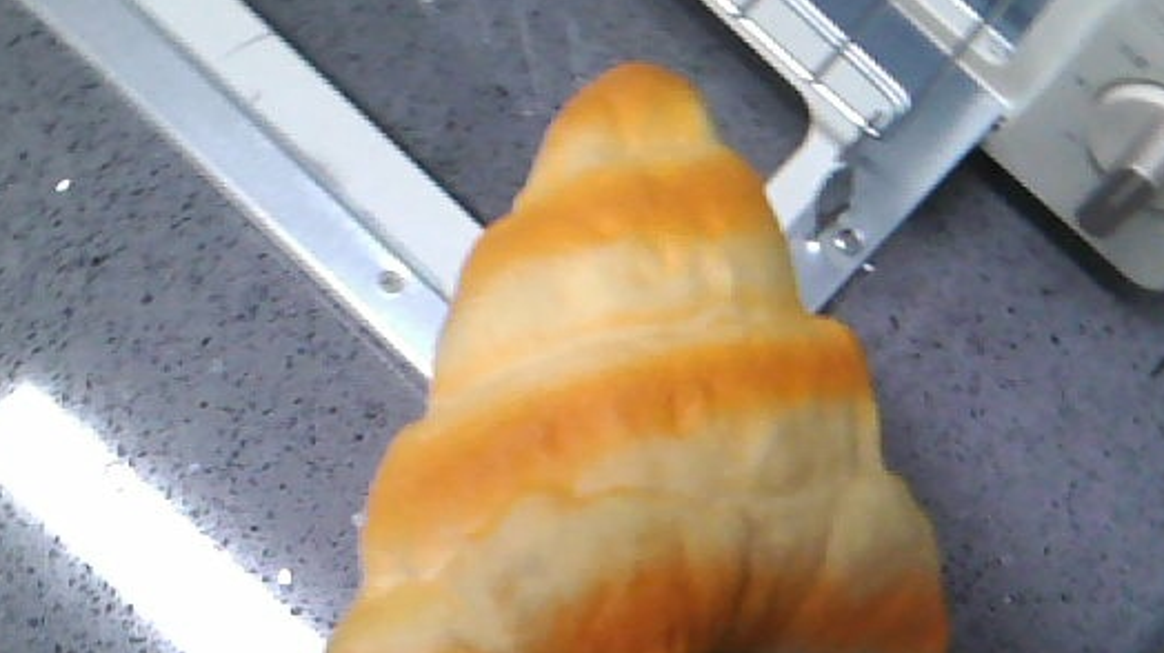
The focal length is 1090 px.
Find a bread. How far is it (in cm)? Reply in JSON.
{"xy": [640, 489], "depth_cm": 11.3}
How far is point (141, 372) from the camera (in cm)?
30.7
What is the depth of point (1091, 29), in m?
0.241
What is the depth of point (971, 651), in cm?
31.4
